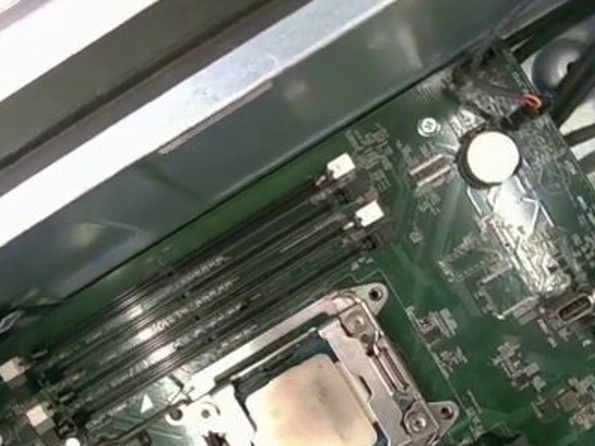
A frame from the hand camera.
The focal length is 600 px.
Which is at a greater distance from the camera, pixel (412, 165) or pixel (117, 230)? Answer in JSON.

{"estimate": "pixel (412, 165)"}

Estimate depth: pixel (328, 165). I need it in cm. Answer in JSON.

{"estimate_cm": 22}

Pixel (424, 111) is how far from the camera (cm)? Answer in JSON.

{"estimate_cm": 24}

